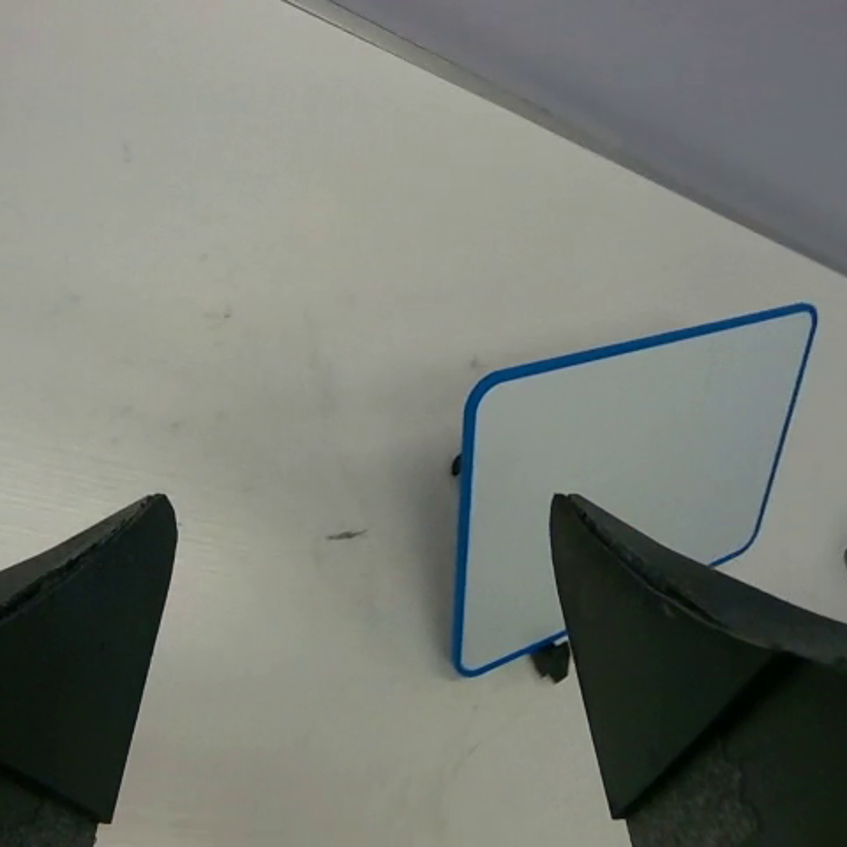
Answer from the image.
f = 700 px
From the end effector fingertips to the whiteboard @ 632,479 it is 347 mm.
